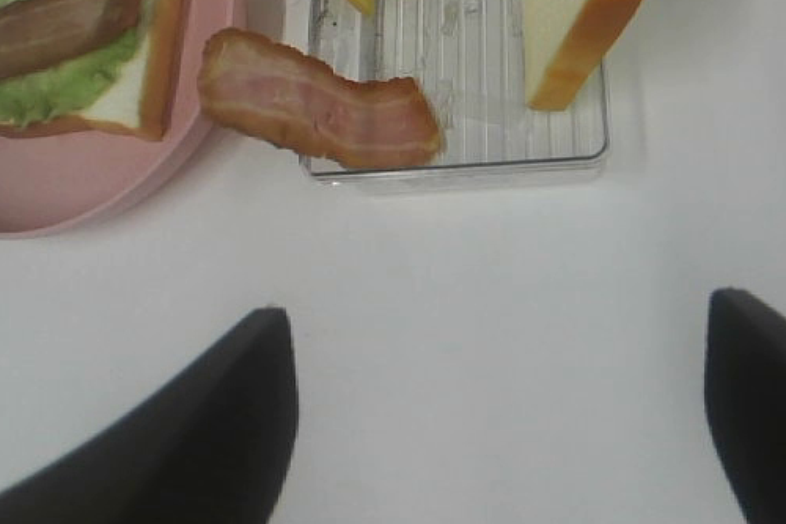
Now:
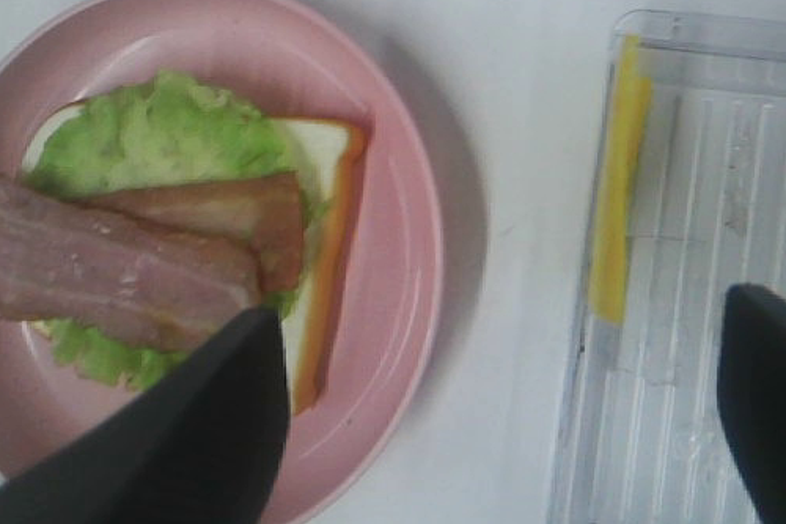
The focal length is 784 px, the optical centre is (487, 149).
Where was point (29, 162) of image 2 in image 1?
out of view
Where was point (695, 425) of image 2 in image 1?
[439, 94]
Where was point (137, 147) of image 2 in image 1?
out of view
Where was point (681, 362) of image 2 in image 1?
[425, 56]
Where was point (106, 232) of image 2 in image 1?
[4, 28]
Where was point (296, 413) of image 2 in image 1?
[143, 129]
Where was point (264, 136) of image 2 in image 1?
out of view
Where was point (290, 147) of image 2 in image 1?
out of view
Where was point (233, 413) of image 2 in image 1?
on the gripper
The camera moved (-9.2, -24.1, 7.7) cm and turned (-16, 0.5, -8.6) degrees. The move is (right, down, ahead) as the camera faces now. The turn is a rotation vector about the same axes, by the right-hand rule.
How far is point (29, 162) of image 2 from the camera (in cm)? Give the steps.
In image 1: out of view, so can't triangulate
Estimated depth ~ 31.4 cm
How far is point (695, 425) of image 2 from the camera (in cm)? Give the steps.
In image 1: (439, 94)
Lens distortion: small
Without the rotation = (439, 94) rotated by (16, -0.5, 8.6) degrees = (455, -144)
Shift in y = -144 - 425 = -569 px
Pixels from centre = -144 - 149 = -293 px
Depth = (focal length * move down - pixels from centre * move ahead) / shift = (784 * (-24.1) - (-293) * 7.7) / (-569) = (-18894.4 - (-2256.1)) / (-569) = -16638.3 / (-569) = 29.2 cm
